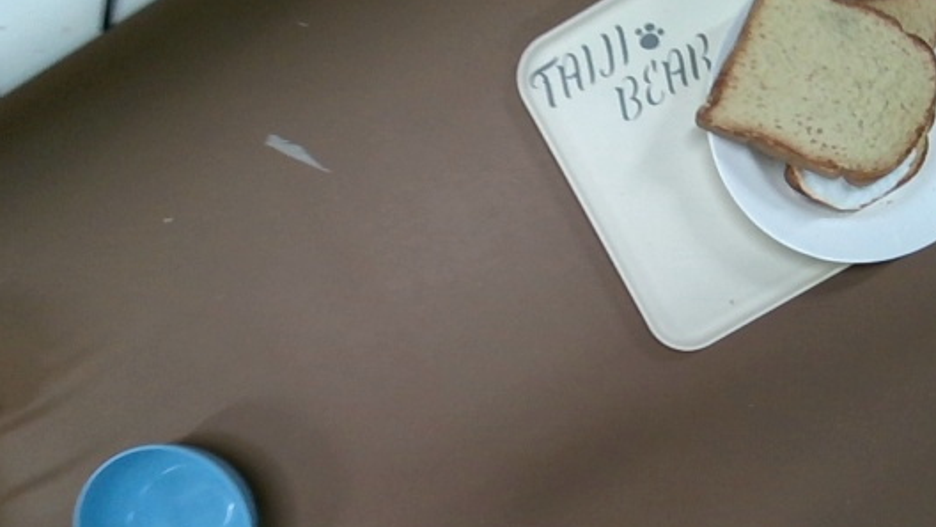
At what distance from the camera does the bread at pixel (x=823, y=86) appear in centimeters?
Roughly 46.4 centimetres.
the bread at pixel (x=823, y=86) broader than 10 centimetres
Yes.
